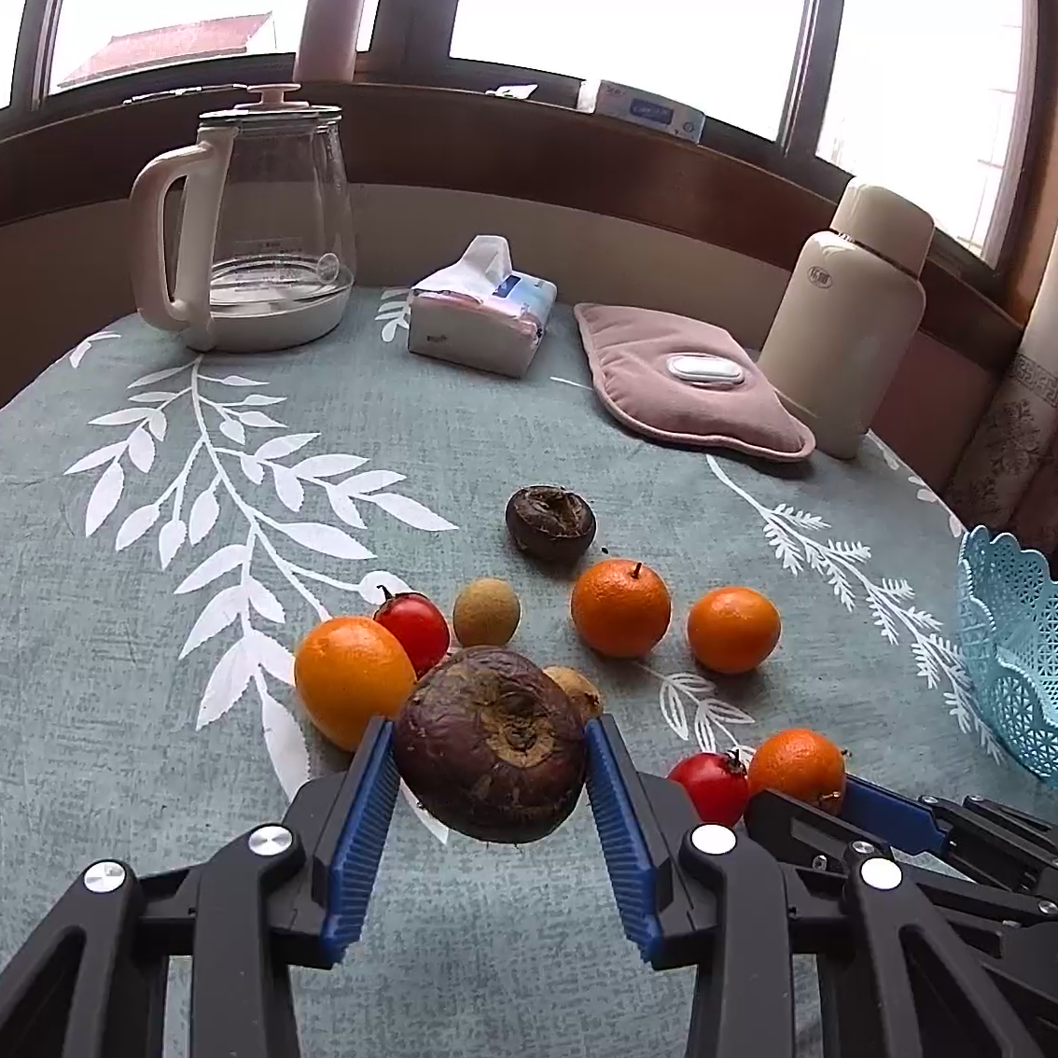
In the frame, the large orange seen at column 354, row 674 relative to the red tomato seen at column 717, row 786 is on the left.
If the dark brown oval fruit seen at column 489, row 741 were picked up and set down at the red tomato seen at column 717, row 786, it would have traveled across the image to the right.
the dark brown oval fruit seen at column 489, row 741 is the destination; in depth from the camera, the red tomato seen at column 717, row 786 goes closer
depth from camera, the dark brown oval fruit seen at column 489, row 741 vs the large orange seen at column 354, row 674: closer
